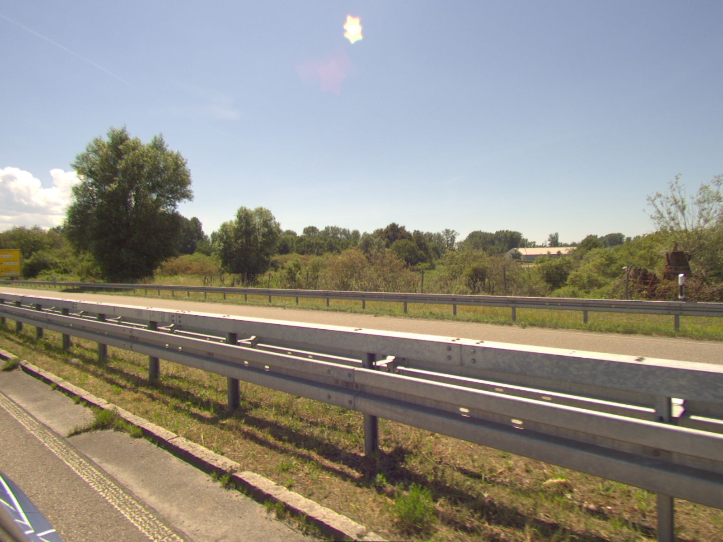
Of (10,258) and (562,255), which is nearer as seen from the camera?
(562,255)

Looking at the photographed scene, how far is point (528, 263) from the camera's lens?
29.2 metres

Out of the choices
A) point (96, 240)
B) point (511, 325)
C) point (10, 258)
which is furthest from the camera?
point (10, 258)

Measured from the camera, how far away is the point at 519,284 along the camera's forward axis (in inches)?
1147

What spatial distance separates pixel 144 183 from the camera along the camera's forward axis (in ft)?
157

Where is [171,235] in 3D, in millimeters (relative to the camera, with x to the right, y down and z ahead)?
(-18313, -3304, 43818)

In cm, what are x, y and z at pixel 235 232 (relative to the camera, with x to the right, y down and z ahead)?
(-1652, -488, 5943)

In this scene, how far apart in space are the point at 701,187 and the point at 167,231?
1608 inches

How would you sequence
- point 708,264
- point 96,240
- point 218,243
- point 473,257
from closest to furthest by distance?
1. point 708,264
2. point 473,257
3. point 96,240
4. point 218,243

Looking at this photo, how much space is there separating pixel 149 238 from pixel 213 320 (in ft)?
103

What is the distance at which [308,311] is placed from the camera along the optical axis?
1835 centimetres

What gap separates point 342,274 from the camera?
3194cm

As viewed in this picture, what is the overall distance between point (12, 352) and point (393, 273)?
21.5 meters

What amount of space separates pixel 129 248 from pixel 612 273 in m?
39.7

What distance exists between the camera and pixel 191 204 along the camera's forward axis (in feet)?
159

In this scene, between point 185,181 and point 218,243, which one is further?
point 218,243

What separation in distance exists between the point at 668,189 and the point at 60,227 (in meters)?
49.0

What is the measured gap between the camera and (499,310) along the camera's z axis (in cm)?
1512

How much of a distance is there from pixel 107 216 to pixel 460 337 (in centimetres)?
4064

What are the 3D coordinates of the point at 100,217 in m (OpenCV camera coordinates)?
(-23.81, -4.72, 41.33)

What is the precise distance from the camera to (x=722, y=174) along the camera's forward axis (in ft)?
63.3

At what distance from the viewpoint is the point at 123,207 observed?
141ft

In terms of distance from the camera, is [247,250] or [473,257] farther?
[247,250]
